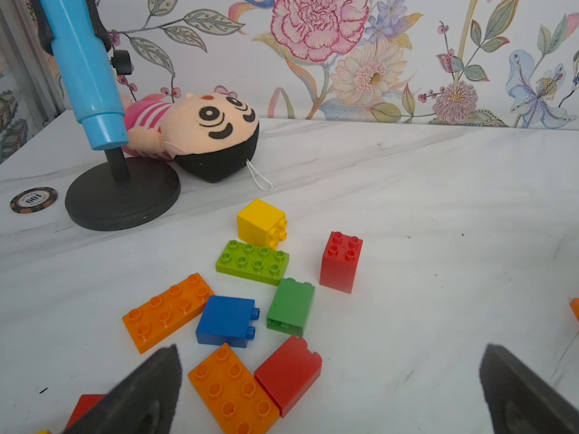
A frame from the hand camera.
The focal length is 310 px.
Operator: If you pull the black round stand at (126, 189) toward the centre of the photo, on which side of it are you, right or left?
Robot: right
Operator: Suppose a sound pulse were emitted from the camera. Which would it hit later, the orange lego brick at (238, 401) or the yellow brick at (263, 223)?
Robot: the yellow brick
